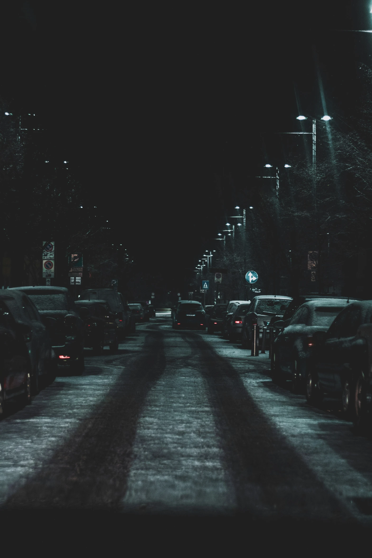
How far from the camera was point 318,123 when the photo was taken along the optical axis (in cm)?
3462

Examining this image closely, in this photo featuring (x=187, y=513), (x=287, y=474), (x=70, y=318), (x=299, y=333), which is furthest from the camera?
(x=70, y=318)

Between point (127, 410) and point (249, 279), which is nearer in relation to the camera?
point (127, 410)

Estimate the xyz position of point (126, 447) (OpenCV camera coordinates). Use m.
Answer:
(-0.60, 1.71, 8.79)

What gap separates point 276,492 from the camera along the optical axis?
6695 millimetres

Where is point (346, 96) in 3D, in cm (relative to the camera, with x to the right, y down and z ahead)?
(569, -646, 3080)

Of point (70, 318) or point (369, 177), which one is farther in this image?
point (369, 177)

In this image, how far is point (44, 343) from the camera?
581 inches

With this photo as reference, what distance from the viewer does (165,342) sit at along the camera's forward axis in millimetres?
34188

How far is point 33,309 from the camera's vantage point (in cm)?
1499

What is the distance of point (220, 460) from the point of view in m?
8.09

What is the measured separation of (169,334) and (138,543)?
3891 centimetres

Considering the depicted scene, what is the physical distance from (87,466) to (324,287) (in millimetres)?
51234

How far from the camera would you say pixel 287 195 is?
157ft

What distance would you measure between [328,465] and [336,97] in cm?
2728

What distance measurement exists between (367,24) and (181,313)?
67.1 ft

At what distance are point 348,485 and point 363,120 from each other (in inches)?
758

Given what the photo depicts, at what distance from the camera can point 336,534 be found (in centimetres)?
550

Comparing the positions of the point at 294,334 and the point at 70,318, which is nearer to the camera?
the point at 294,334

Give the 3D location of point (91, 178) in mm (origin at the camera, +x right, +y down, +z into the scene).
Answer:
(-5200, -5507, 47875)

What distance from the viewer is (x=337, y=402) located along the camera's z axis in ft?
44.6

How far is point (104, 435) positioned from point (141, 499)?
3.31 metres

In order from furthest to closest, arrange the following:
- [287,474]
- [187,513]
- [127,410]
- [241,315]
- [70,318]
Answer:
[241,315] → [70,318] → [127,410] → [287,474] → [187,513]
